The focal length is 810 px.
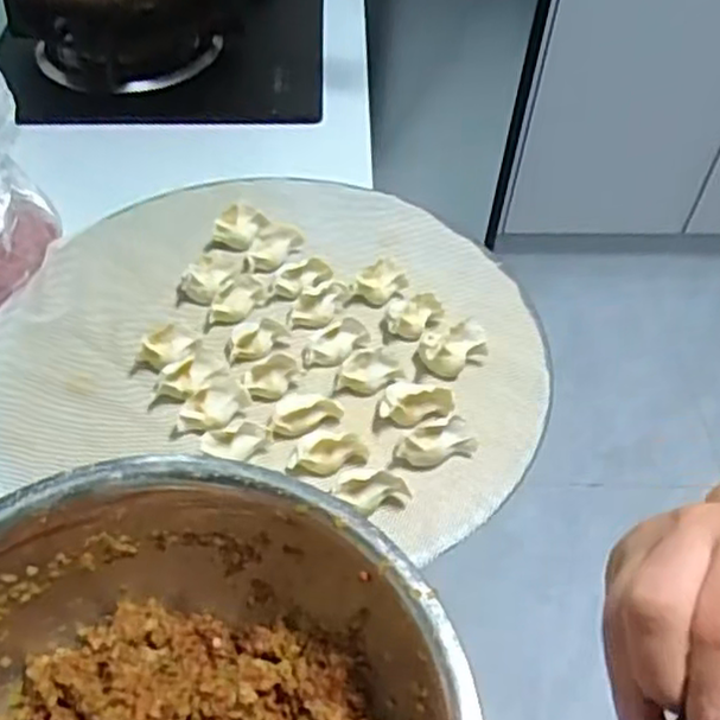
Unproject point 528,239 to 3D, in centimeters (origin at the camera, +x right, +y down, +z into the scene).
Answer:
(41.2, -29.2, 212.6)

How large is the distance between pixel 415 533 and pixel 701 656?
305mm

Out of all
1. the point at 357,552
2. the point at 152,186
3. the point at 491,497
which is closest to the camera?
the point at 357,552

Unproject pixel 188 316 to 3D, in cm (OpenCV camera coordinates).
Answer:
(-15.2, -3.6, 70.2)

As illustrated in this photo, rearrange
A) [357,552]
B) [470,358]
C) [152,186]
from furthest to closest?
[152,186] > [470,358] > [357,552]

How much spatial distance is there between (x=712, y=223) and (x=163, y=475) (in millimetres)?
1884

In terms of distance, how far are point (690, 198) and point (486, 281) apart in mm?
1568

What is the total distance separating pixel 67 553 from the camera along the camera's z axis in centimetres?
43.5

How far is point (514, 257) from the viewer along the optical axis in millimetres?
2121

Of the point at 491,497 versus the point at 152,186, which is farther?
the point at 152,186

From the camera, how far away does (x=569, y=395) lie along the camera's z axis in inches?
74.69

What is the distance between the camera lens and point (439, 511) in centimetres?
56.8

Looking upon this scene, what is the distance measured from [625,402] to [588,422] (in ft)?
0.445

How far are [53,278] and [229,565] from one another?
383 mm

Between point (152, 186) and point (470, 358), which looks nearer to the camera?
point (470, 358)

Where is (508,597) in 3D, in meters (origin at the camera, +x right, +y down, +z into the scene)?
(0.260, 0.428, 1.432)

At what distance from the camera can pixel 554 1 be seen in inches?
61.21

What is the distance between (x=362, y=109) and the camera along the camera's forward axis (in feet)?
3.306

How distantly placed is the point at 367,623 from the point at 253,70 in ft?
2.969

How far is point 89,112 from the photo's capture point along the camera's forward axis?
1023mm

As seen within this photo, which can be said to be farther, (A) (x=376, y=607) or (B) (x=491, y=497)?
(B) (x=491, y=497)

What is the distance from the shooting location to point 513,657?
4.442 ft

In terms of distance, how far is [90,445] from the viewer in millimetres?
594
